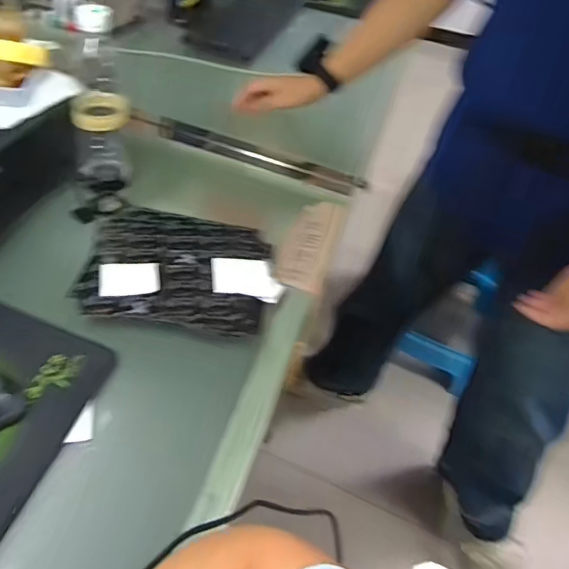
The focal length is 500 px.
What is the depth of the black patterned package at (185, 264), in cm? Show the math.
Opposite edges: (80, 274), (267, 303)
True size ≈ 21.6 cm
Size in the image = √((267 − 80)² + (303 − 274)²) = 189 px
Distance = focal length × true size ÷ size in the image = 500 × 21.6 ÷ 189 = 57.1 cm
